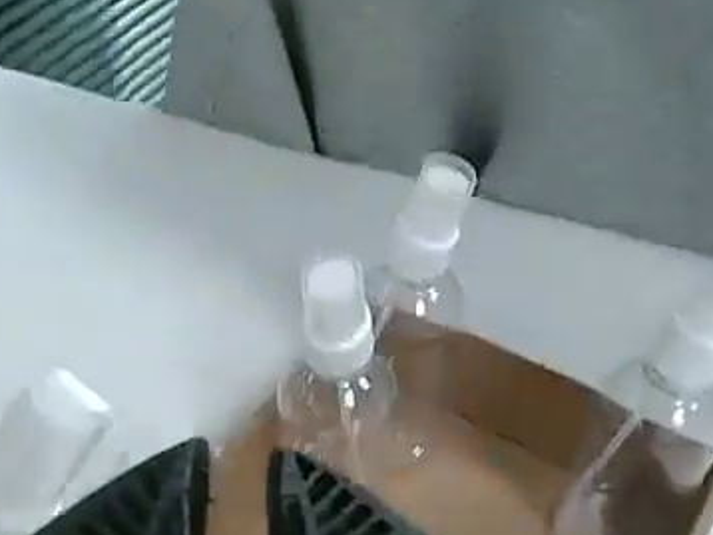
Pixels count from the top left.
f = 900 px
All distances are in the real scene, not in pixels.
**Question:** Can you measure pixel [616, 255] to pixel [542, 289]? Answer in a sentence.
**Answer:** The 3D distance between pixel [616, 255] and pixel [542, 289] comes to 0.050m.

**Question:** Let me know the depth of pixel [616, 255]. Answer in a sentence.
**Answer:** The distance between the lens and pixel [616, 255] is 0.498m.

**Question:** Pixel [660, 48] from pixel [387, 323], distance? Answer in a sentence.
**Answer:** The real-world distance between pixel [660, 48] and pixel [387, 323] is approximately 0.185m.

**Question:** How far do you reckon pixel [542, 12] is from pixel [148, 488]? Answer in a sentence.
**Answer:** As the crow flies, pixel [542, 12] to pixel [148, 488] is 0.365m.

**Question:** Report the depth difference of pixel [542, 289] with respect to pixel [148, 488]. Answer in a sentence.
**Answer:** The additional distance from the camera to pixel [542, 289], beyond pixel [148, 488], is 0.362m.

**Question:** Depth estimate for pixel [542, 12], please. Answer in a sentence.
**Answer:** Pixel [542, 12] appears at a camera distance of 0.432m.

